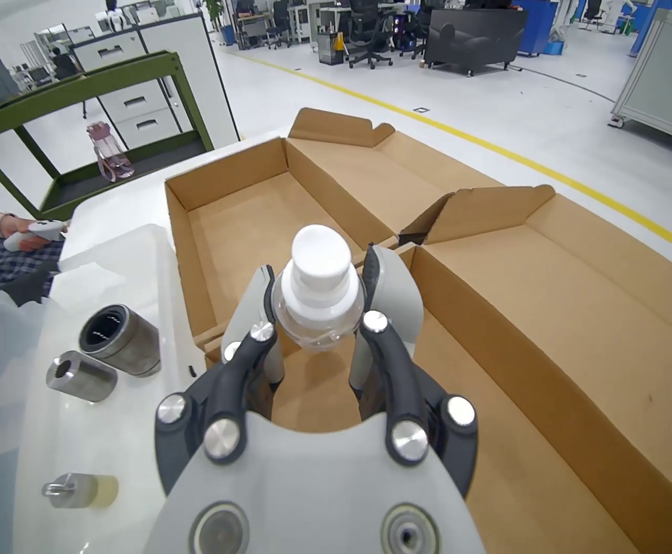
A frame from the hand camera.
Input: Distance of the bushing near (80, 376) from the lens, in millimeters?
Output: 229 millimeters
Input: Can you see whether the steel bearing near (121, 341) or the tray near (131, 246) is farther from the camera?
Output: the tray
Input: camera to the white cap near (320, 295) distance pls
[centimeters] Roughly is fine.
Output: 9 centimeters
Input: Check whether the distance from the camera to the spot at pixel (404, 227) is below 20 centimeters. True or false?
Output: false
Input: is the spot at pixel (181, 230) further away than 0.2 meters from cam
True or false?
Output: true
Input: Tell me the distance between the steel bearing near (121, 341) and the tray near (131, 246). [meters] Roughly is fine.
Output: 0.11 meters
